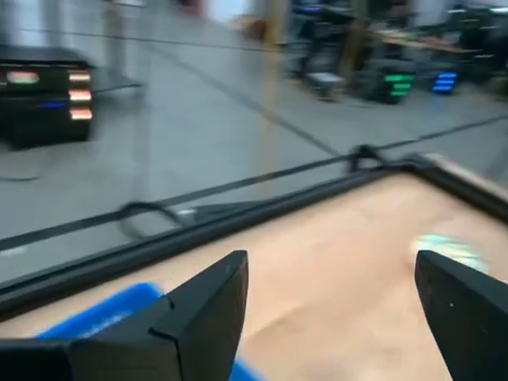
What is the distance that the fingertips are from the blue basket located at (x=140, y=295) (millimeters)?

around 174 millimeters

